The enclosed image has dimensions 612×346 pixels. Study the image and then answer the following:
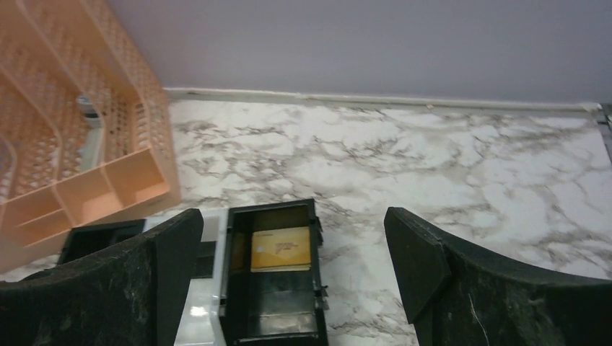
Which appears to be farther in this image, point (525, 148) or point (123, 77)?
point (123, 77)

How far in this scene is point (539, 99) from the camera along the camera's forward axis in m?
0.54

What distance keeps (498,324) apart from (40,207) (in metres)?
0.65

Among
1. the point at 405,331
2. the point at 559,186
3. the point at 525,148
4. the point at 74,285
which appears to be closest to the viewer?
the point at 74,285

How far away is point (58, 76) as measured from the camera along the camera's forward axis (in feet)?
1.96

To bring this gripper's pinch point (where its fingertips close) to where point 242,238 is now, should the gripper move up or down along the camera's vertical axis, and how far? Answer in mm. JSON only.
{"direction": "down", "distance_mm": 69}

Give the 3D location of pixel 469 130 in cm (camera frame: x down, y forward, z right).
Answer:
(-7.6, 53.4, 27.6)

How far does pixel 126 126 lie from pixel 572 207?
77.5 centimetres

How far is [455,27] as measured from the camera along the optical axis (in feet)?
1.55

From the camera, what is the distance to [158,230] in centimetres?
11.1

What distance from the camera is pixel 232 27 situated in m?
0.56

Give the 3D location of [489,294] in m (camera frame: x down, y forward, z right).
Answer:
(0.026, 0.068, 0.040)

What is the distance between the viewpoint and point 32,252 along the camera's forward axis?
505 mm

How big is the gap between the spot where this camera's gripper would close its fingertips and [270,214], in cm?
28.7

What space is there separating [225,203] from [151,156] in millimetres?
143

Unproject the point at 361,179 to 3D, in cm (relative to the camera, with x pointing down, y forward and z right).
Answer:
(0.8, 51.3, 8.6)

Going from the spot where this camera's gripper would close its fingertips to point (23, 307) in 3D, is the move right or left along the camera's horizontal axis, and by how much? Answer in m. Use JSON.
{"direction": "left", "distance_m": 0.044}

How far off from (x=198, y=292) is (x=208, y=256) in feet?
0.17

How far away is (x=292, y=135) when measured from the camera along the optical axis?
1.933 feet

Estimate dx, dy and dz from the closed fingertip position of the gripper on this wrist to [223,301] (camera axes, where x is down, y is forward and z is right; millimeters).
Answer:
(128, 210, -91)

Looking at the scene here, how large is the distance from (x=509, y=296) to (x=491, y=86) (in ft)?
1.93

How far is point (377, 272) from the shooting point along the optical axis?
0.43 metres

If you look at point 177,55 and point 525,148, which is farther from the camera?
point 177,55

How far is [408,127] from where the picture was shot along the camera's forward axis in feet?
1.83

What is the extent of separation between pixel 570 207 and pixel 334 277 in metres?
0.35

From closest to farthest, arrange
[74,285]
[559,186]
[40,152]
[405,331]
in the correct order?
[74,285], [405,331], [559,186], [40,152]
